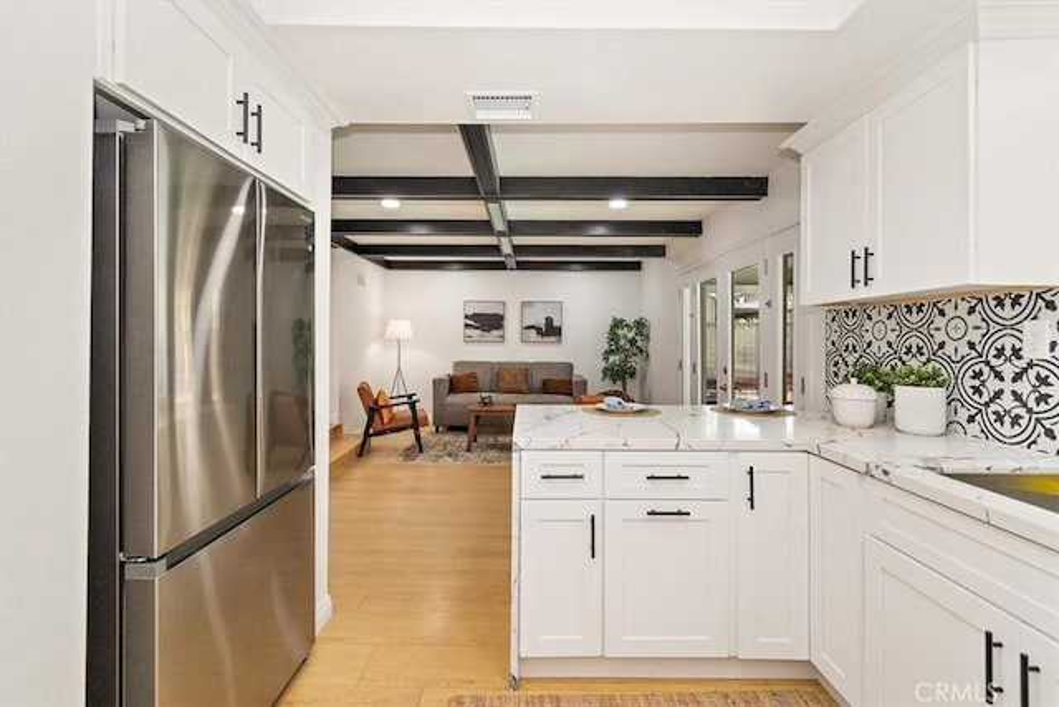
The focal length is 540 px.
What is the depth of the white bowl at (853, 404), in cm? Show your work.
Endpoints: (828, 399), (879, 399)
True span ≈ 21.3 cm
Span in the image = 879 - 828 = 51 px
Depth = focal length * true span / span in the image = 540 * 21.3 / 51 = 225.5 cm
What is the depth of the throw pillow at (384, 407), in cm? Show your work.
Endpoints: (379, 390), (389, 424)
True span ≈ 39.5 cm
Span in the image = sqrt((389 - 379)^2 + (424 - 390)^2) = 35 px
Depth = focal length * true span / span in the image = 540 * 39.5 / 35 = 609.4 cm
